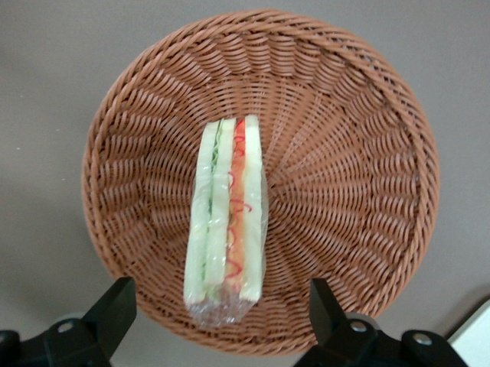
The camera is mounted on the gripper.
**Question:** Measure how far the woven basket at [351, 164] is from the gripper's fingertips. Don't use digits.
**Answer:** Seventeen centimetres

